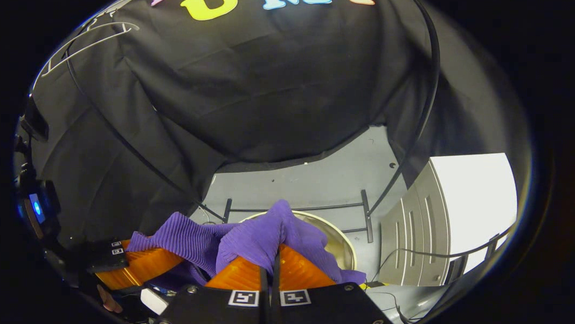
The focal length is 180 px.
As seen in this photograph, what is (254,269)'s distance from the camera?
92 mm

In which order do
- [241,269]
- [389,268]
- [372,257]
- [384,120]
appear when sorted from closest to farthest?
[241,269] < [389,268] < [372,257] < [384,120]

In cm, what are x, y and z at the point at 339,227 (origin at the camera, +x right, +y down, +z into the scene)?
(28.2, 38.1, 82.1)

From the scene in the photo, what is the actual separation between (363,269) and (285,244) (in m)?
0.79

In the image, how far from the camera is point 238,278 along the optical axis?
7.9 cm

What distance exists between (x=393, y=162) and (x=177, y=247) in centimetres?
119.7

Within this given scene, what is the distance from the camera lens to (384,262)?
0.53 m

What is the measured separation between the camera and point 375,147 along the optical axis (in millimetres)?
1133

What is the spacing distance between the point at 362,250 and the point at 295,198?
20.91 inches

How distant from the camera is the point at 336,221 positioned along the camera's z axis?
2.790 ft

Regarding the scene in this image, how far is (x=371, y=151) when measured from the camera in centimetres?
112.0

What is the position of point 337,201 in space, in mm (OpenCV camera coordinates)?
(286, 249, 936)

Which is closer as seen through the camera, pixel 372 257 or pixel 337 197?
pixel 372 257

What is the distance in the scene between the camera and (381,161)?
3.392ft

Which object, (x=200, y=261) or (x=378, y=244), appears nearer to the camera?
(x=200, y=261)

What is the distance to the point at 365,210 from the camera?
827mm

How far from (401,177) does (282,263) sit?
106.7 cm
